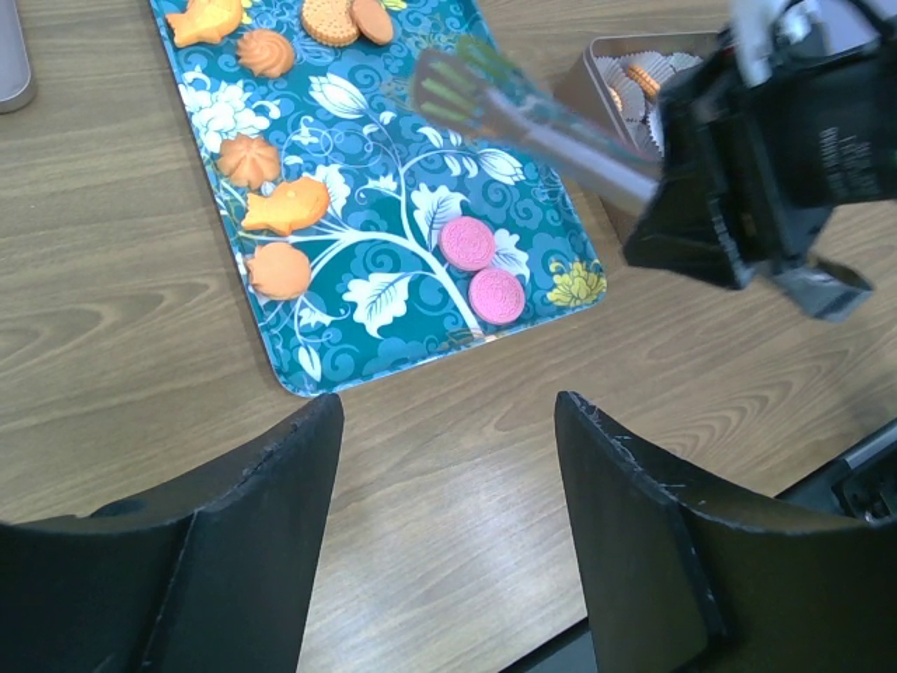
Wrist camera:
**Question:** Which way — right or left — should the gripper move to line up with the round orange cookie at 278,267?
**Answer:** Left

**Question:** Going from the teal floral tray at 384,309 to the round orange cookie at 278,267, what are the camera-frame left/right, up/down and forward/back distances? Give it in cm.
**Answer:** Left by 6.5 centimeters, up by 2.5 centimeters, back by 3.1 centimeters

